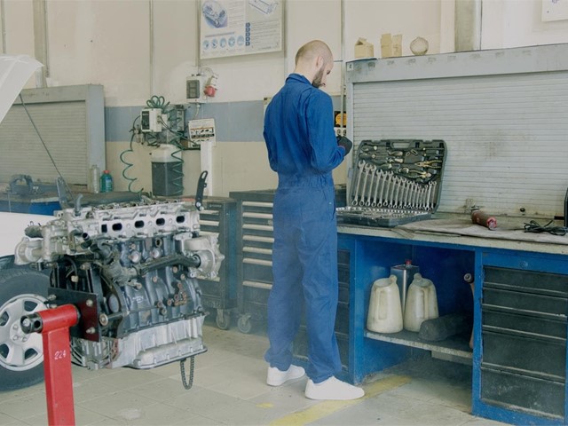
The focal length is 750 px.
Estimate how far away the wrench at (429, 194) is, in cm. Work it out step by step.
Opposite edges: (430, 182), (427, 210)
True size parallel to the image plane ≈ 15.1 cm
Size in the image = √((430 − 427)² + (210 − 182)²) = 28 px
Distance = focal length × true size / size in the image = 750 × 15.1 / 28 = 404.5 cm
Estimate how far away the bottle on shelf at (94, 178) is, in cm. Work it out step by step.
Opposite edges: (95, 164), (94, 193)
True size parallel to the image plane ≈ 23.5 cm
Size in the image = √((95 − 94)² + (193 − 164)²) = 29 px
Distance = focal length × true size / size in the image = 750 × 23.5 / 29 = 607.8 cm
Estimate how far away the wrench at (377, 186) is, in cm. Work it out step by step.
Opposite edges: (379, 171), (375, 206)
True size parallel to the image plane ≈ 19.3 cm
Size in the image = √((379 − 375)² + (206 − 171)²) = 35 px
Distance = focal length × true size / size in the image = 750 × 19.3 / 35 = 413.6 cm
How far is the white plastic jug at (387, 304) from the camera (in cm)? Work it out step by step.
Opposite edges: (389, 276), (388, 334)
True size parallel to the image plane ≈ 29.0 cm
Size in the image = √((389 − 388)² + (334 − 276)²) = 58 px
Distance = focal length × true size / size in the image = 750 × 29.0 / 58 = 375.0 cm
